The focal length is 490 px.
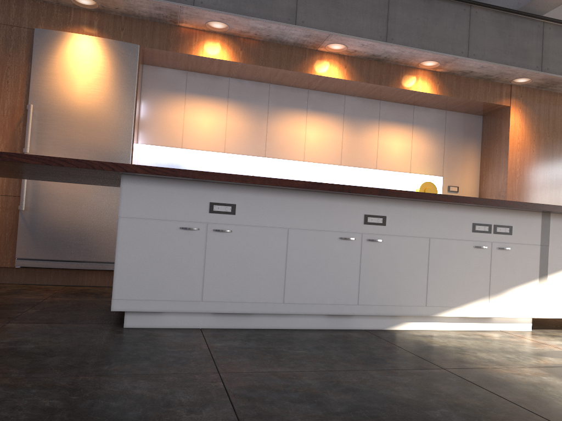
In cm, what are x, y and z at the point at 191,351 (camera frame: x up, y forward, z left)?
(-65, 244, 55)

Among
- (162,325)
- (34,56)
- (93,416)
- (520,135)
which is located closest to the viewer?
(93,416)

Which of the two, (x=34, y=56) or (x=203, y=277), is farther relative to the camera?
(x=34, y=56)

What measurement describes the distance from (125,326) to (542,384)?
2.26 meters

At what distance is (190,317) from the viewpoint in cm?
301

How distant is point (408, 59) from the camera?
18.2 feet

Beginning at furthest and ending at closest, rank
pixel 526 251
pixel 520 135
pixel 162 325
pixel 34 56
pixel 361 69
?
pixel 520 135 > pixel 361 69 > pixel 34 56 > pixel 526 251 > pixel 162 325

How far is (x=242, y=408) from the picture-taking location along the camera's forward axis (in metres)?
1.68

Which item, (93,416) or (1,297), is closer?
(93,416)

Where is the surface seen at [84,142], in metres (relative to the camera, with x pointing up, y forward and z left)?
(0.76, 4.69, 2.10)

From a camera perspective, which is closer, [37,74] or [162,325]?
[162,325]

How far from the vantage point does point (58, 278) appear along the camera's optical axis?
472 centimetres

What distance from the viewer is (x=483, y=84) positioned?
606 centimetres

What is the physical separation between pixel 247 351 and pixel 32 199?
3187 mm

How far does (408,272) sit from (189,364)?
175cm

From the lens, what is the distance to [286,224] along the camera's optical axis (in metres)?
3.14

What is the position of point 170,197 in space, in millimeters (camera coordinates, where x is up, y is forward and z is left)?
(142, 2935, 790)

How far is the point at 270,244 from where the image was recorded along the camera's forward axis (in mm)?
3103

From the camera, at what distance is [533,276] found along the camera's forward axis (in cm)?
367

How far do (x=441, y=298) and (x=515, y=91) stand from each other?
12.8 feet

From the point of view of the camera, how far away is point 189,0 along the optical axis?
180 inches

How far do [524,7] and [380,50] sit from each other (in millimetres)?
1904

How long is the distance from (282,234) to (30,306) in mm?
1886
